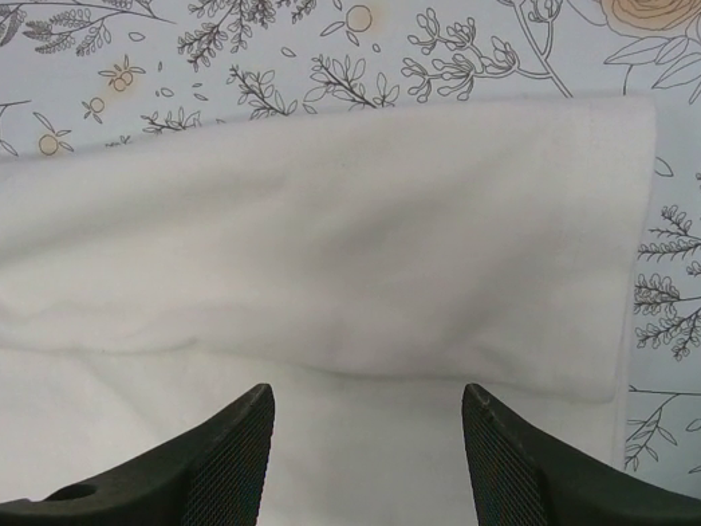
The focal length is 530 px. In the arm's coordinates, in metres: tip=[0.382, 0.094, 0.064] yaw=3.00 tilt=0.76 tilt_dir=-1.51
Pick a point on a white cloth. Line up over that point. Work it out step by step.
White cloth: pixel (358, 262)
Where the gripper would land: (394, 361)
Error right in the picture: about -0.013 m
Error up in the picture: about 0.036 m
Picture right, in the arm's axes = (cos(yaw), sin(yaw)) = (cos(3.00), sin(3.00)) = (-0.990, 0.141)
Picture up, in the arm's axes = (-sin(yaw), cos(yaw)) = (-0.141, -0.990)
Move = error right * picture right + error up * picture up = -0.013 * (-0.990, 0.141) + 0.036 * (-0.141, -0.990) = (0.008, -0.037) m
New position = tip + move = (0.382, 0.094) + (0.008, -0.037) = (0.390, 0.057) m
Length of the move = sqrt(0.008^2 + (-0.037)^2) = 0.038 m
Lined up before the move (within 0.02 m)? 0.038 >= 0.02, so no
